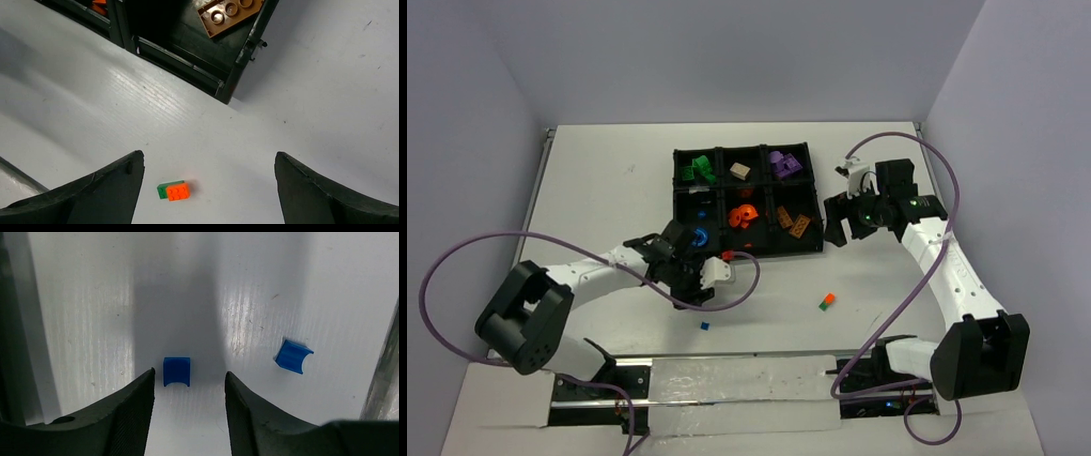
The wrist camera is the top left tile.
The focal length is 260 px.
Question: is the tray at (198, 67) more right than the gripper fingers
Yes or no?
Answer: no

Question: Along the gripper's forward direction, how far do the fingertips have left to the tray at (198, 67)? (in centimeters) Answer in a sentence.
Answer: Along where the gripper points, the separation between its tips and the tray at (198, 67) is 11.7 cm.

